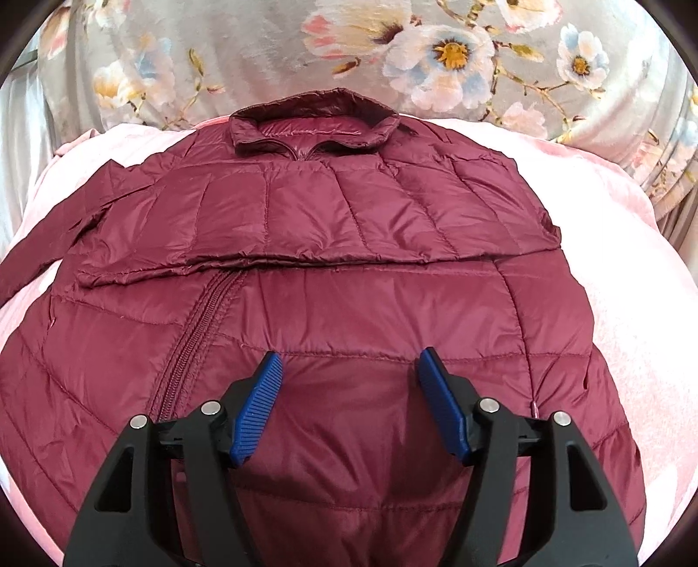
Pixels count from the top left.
Input: From this vantage point, how far off is the spot at [319, 122], in cm?
Output: Approx. 33.2 centimeters.
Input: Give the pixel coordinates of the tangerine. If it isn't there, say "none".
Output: none
Input: From where the camera is, is the spot at [239, 404] the more distant one compared to the spot at [453, 72]? (yes/no)
Output: No.
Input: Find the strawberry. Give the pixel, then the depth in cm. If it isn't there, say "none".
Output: none
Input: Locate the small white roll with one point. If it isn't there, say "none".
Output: none
Input: Camera distance of the maroon puffer jacket seen at [332, 271], in cm? If it isn't there, say "none".
Output: Approx. 15.3 centimeters.
